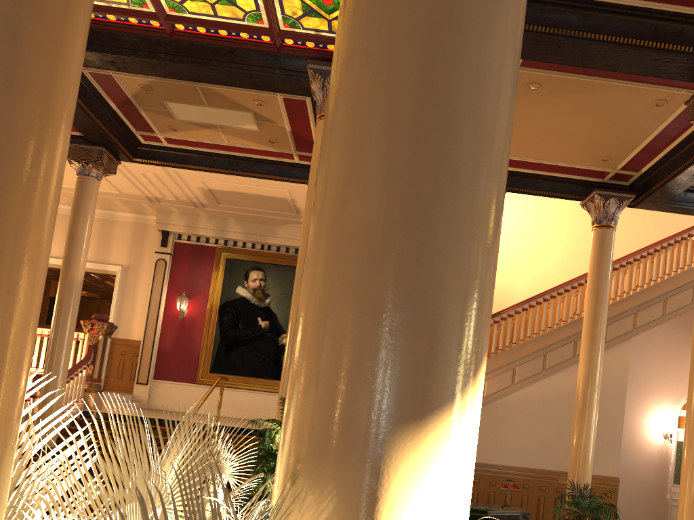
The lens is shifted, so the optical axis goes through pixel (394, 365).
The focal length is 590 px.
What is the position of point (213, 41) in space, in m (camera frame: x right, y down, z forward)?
(-2.15, -3.76, 6.85)

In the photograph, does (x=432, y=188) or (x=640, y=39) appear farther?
(x=640, y=39)

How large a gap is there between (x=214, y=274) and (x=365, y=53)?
47.3 feet

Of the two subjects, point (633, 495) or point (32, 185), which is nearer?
point (32, 185)

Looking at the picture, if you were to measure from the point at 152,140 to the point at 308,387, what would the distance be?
1059cm

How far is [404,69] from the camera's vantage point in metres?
0.94

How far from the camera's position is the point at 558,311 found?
11.3m

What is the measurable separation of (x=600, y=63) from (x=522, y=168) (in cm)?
337

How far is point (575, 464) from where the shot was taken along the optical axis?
9028 mm

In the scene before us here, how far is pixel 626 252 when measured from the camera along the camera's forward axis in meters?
15.4

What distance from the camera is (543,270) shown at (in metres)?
15.3

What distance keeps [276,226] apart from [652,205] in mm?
8596

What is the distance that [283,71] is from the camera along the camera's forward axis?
6.98 m

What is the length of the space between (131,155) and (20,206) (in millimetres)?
10457

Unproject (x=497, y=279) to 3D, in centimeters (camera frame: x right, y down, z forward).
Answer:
(267, -221, 1522)

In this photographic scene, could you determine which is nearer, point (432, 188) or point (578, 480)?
point (432, 188)

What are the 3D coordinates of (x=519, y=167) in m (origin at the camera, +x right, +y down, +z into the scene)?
(1.98, -3.16, 9.44)

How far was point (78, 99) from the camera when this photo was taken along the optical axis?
27.0 feet

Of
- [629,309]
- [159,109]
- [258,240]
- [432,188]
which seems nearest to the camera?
[432,188]

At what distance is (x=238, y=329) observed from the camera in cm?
1454

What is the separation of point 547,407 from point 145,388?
31.0ft

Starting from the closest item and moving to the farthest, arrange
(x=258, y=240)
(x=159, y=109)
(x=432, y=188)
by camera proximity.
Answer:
(x=432, y=188) < (x=159, y=109) < (x=258, y=240)

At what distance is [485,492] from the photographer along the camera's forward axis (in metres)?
11.0
